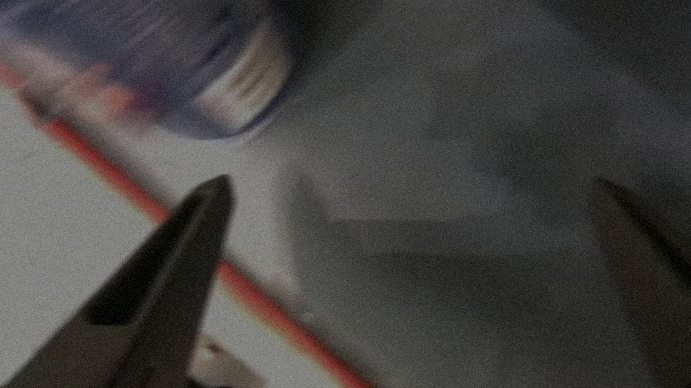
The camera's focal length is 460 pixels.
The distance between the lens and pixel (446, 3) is 18.5 centimetres.
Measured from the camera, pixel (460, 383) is 16.7 centimetres away.
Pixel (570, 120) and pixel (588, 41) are 3.3 centimetres apart.
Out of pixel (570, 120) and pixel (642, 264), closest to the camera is pixel (642, 264).
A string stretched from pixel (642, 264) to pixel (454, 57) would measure 11.1 centimetres.
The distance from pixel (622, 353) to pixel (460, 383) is 6.1 centimetres.
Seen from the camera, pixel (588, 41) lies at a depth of 17.9 centimetres.
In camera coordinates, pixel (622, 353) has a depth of 16.4 centimetres.
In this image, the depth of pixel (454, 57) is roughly 18.2 centimetres.
